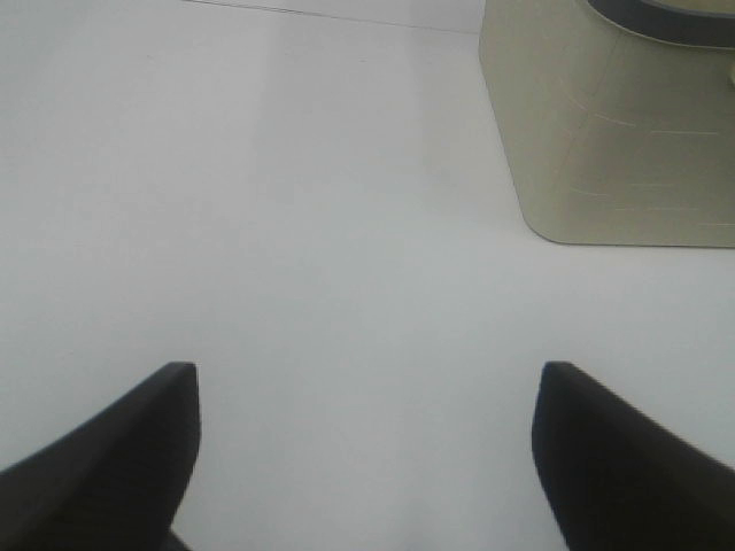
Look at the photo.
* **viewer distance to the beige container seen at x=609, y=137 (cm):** 37.7
